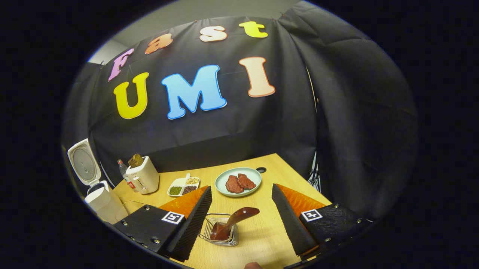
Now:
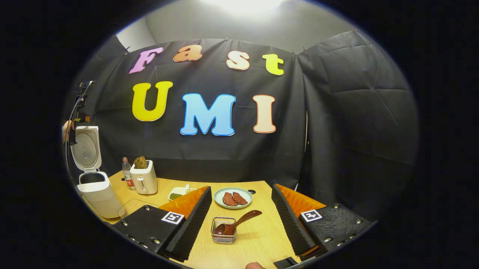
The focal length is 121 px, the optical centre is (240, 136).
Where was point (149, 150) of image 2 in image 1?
[144, 146]
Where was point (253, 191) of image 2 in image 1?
[263, 169]
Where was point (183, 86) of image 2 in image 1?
[160, 72]
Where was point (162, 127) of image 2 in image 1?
[150, 118]
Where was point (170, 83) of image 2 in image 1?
[146, 74]
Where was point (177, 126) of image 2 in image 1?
[164, 112]
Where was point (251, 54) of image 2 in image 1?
[226, 26]
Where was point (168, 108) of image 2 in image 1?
[150, 98]
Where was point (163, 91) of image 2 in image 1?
[141, 83]
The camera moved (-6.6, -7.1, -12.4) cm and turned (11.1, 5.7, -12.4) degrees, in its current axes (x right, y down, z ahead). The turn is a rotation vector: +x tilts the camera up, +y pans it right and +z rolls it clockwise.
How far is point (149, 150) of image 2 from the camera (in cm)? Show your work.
Match in image 1: (144, 146)
Lens distortion: too large to triangulate
Depth by eye ≈ 63.3 cm
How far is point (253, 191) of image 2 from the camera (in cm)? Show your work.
Match in image 1: (263, 169)
Lens distortion: too large to triangulate
Depth by eye ≈ 62.6 cm
